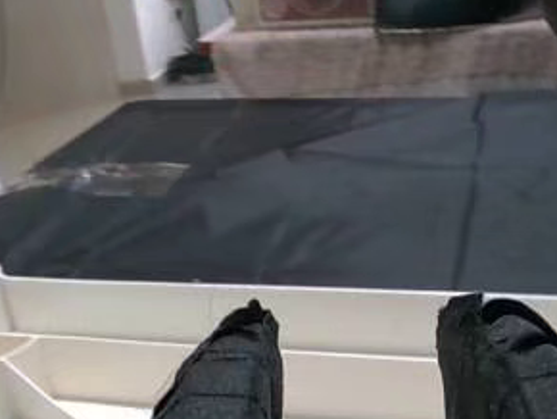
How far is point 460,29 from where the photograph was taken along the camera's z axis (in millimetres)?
1056

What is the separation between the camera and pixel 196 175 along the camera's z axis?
61.9cm

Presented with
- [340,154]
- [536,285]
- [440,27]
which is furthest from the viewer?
[440,27]

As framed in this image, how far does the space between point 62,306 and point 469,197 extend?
11.21 inches

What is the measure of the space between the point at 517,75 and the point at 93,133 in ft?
1.941

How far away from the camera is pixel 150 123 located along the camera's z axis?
77.1 centimetres

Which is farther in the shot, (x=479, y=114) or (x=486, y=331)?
(x=479, y=114)

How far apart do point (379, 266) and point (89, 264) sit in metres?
0.183

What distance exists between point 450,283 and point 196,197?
222 mm

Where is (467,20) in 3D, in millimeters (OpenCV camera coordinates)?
(261, -260, 1071)

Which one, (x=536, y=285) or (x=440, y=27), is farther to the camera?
(x=440, y=27)

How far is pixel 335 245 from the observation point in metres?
0.488

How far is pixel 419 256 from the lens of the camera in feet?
1.528

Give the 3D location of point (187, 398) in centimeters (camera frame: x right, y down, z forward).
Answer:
(-0.9, 1.9, 7.8)

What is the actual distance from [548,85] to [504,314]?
1030 mm

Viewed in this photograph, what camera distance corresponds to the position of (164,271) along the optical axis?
47.2 centimetres

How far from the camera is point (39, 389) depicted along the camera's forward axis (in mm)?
326

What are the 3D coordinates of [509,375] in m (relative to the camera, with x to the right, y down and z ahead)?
(0.024, 0.017, 0.078)

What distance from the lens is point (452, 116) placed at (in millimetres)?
688

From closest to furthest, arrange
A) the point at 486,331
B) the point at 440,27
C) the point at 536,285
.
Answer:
the point at 486,331
the point at 536,285
the point at 440,27

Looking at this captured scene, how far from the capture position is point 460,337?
95mm

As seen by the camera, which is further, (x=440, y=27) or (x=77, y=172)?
(x=440, y=27)

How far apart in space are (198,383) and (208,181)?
1.738ft
